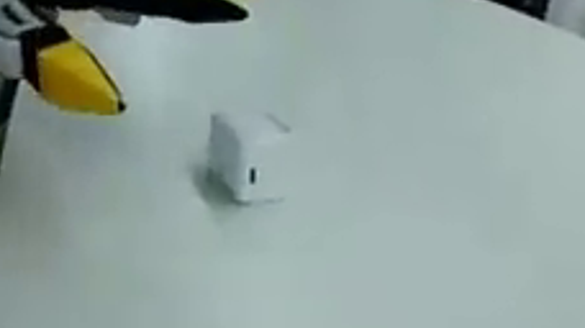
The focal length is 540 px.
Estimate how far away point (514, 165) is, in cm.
38.1
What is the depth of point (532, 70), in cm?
69.9
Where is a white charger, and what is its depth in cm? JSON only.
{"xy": [247, 160], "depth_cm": 26.2}
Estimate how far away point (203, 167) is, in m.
0.307
